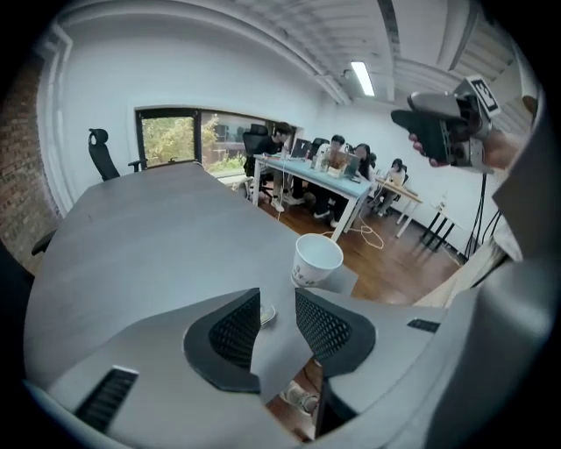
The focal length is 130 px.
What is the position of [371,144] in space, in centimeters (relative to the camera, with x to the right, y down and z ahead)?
(255.0, -212.9, 283.7)

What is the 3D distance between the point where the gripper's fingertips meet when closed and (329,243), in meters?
0.136

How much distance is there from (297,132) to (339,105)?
1.599m

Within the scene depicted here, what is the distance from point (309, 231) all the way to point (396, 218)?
2.701m

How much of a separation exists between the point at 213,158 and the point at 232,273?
2.476 metres

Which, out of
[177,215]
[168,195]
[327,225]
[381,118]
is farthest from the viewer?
[381,118]

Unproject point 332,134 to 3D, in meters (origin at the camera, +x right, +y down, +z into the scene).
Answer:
(1.650, -2.626, 3.351)

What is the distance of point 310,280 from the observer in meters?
0.198

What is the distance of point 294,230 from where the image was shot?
160.4cm

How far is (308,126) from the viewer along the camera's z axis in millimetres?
3187

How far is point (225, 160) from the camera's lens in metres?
2.295

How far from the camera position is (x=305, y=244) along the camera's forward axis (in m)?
0.225

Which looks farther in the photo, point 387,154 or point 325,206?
point 387,154

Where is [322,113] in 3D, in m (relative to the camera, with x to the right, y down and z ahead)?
(1.358, -3.308, 3.225)

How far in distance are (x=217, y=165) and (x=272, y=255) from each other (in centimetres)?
251.4

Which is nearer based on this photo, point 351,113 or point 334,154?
point 334,154

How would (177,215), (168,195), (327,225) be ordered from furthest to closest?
(327,225) > (168,195) > (177,215)

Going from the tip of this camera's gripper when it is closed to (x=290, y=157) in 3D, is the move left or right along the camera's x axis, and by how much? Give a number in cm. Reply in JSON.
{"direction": "right", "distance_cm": 14.2}

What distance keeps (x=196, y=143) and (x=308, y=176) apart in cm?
187.9

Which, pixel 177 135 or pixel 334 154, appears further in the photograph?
pixel 177 135

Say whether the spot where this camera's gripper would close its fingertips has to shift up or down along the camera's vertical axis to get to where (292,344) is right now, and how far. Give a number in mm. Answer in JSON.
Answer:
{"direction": "down", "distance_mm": 119}

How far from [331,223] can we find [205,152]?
2316 mm

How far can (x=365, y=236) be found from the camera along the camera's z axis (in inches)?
69.30

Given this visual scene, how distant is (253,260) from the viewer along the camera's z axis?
265mm

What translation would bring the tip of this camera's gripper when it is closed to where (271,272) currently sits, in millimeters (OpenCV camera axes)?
(-20, 44, 138)

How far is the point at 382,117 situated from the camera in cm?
236.4

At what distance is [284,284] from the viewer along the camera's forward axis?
0.754 feet
